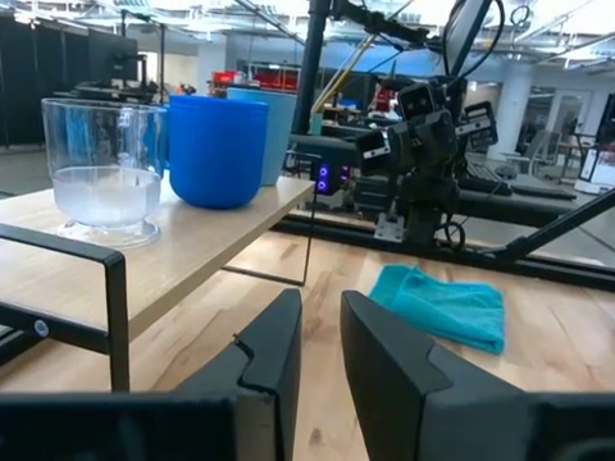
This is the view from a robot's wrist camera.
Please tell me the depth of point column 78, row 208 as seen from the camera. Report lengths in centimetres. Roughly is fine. It's about 25 cm away.
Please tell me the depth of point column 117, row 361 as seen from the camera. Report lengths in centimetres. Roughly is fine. It's about 17 cm away.
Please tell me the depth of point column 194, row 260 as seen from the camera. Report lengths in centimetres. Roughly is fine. It's about 25 cm away.
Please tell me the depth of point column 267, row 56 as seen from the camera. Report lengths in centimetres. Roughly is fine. It's about 438 cm away.
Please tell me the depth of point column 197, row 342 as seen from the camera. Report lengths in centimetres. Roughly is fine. It's about 50 cm away.
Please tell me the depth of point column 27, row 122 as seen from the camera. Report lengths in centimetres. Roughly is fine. It's about 428 cm away.
